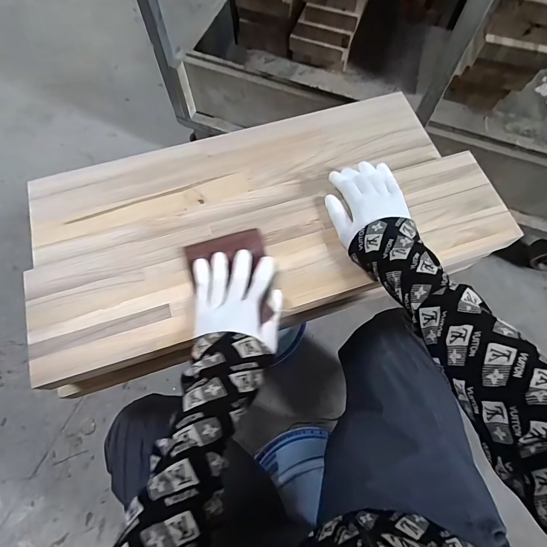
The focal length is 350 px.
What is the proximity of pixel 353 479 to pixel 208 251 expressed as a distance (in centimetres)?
34.1

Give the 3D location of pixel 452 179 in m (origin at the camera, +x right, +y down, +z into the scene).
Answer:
(0.262, -0.138, 0.509)

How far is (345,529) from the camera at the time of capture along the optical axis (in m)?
0.348

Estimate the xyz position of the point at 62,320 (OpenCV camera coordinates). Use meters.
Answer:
(-0.254, 0.057, 0.417)

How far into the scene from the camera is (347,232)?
43.3cm

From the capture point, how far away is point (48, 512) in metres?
0.776

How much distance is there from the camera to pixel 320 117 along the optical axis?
0.569 meters

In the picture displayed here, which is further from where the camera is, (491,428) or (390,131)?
(390,131)

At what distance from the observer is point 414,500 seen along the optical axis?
39.6 centimetres

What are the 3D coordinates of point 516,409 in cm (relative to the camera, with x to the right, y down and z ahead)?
(19.5, 10.9, 27.7)

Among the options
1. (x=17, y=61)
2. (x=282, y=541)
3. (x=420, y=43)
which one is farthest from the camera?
(x=17, y=61)

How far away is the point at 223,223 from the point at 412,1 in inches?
39.80

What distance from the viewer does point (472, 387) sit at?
0.309 m

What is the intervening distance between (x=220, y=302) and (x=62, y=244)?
269 millimetres

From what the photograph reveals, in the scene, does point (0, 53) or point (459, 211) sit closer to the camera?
point (459, 211)

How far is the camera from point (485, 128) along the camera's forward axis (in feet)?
2.957

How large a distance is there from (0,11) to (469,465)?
7.204ft

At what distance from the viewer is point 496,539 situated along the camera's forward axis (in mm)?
378

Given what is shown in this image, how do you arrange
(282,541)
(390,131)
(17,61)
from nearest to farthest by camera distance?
(282,541)
(390,131)
(17,61)

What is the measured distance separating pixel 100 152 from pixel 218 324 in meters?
0.999

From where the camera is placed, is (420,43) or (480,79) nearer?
(480,79)

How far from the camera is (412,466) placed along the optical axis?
1.363 ft

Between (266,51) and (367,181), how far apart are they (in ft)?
2.457
